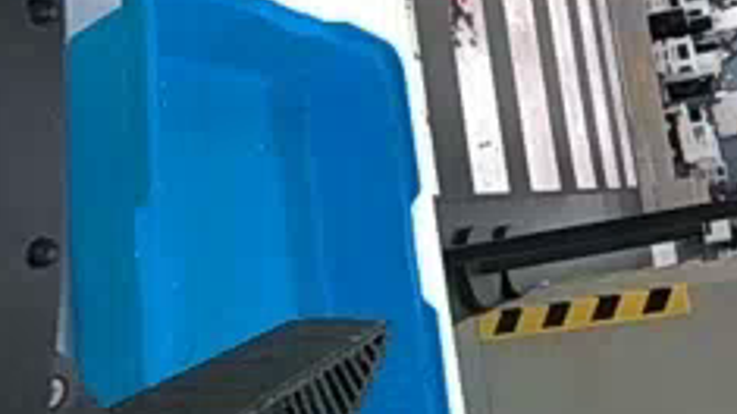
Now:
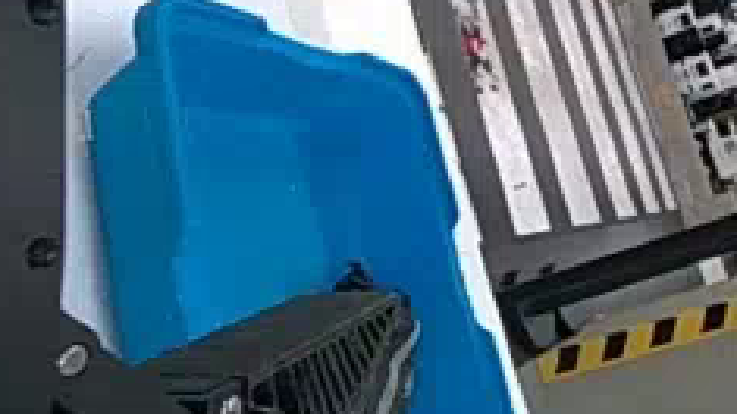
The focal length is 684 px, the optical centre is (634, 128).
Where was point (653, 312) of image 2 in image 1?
[599, 286]
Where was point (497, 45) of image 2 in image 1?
[482, 0]
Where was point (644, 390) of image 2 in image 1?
[578, 361]
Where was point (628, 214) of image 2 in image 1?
[588, 186]
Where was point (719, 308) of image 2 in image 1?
[663, 293]
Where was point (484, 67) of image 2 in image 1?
[466, 20]
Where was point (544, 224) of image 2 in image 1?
[503, 185]
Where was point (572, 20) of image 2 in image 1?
out of view
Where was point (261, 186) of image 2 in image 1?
[229, 142]
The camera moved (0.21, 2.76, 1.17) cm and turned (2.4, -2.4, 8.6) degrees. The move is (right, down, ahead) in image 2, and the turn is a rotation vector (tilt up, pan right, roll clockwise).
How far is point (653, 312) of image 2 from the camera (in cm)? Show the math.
Match in image 1: (599, 286)
Lens distortion: small
Without the rotation = (599, 286) rotated by (-2.4, 2.4, -8.6) degrees = (654, 318)
Shift in y = 318 - 312 = 6 px, too small to triangulate
Estimated depth ≈ 264.5 cm
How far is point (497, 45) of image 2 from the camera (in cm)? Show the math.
Match in image 1: (482, 0)
Lens distortion: small
Without the rotation = (482, 0) rotated by (-2.4, 2.4, -8.6) degrees = (498, 52)
Shift in y = 52 - 45 = 7 px, too small to triangulate
Estimated depth ≈ 324.6 cm
